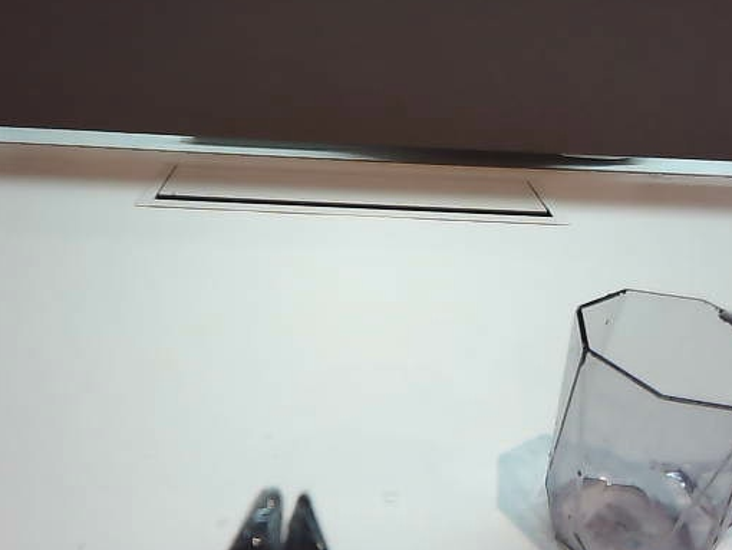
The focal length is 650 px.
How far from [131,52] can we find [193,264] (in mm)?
291

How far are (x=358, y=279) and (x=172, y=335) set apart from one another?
0.15 m

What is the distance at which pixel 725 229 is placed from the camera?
62.2cm

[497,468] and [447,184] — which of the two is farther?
[447,184]

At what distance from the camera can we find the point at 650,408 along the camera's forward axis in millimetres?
230

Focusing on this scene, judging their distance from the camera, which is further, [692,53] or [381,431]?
[692,53]

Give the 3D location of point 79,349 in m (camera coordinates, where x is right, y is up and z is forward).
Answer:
(-0.176, -0.046, 0.398)

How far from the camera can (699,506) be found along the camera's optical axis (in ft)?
0.81

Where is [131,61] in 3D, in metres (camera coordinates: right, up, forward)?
(-0.242, 0.221, 0.663)

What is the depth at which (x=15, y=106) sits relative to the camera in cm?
68.7

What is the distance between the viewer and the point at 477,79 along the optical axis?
2.234ft

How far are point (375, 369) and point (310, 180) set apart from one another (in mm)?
326

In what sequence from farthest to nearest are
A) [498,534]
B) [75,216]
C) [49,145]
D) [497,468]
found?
[49,145], [75,216], [497,468], [498,534]

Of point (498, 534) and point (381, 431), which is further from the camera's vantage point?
point (381, 431)

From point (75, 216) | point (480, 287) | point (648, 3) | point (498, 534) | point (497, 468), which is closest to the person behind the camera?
point (498, 534)

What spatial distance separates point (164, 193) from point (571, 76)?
432 mm

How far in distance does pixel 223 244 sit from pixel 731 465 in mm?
397

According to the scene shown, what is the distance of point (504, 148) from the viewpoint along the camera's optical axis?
721 mm

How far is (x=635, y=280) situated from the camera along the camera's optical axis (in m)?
0.52

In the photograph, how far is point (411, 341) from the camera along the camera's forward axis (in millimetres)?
426

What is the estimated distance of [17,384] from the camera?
36.6 cm

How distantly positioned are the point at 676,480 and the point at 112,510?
0.23 meters

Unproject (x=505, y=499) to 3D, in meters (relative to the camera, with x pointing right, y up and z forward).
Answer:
(0.066, -0.106, 0.316)
